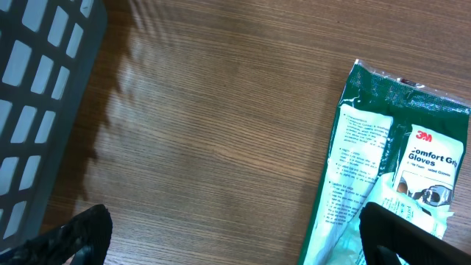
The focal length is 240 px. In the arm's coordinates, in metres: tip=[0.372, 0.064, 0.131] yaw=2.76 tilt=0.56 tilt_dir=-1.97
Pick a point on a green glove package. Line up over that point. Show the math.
Green glove package: at (399, 135)
Where the gripper would land: (232, 181)
Error right in the image ~ 0.164 m
Error up in the image ~ 0.048 m
Image right, in the arm's axes = (cos(yaw), sin(yaw)) = (cos(2.76), sin(2.76)) = (-0.928, 0.372)
Image up, in the arm's axes = (-sin(yaw), cos(yaw)) = (-0.372, -0.928)
Move = error right * image right + error up * image up = 0.164 * (-0.928, 0.372) + 0.048 * (-0.372, -0.928) = (-0.170, 0.016) m
Goal = tip + move = (0.372, 0.064) + (-0.170, 0.016) = (0.202, 0.080) m
Distance to move = sqrt((-0.170)**2 + 0.016**2) = 0.171 m
Already lined up (within 0.02 m)? 0.171 >= 0.02, so no
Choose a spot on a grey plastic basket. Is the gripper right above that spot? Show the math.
Grey plastic basket: at (51, 29)
Where the gripper would land: (232, 181)
Error right in the image ~ -0.127 m
Error up in the image ~ 0.111 m
Image right, in the arm's axes = (cos(yaw), sin(yaw)) = (cos(2.76), sin(2.76)) = (-0.928, 0.372)
Image up, in the arm's axes = (-sin(yaw), cos(yaw)) = (-0.372, -0.928)
Move = error right * image right + error up * image up = -0.127 * (-0.928, 0.372) + 0.111 * (-0.372, -0.928) = (0.077, -0.150) m
Goal = tip + move = (0.372, 0.064) + (0.077, -0.150) = (0.449, -0.086) m
Distance to move = sqrt(0.077**2 + (-0.150)**2) = 0.169 m
Lined up (within 0.02 m)? 0.169 >= 0.02, so no
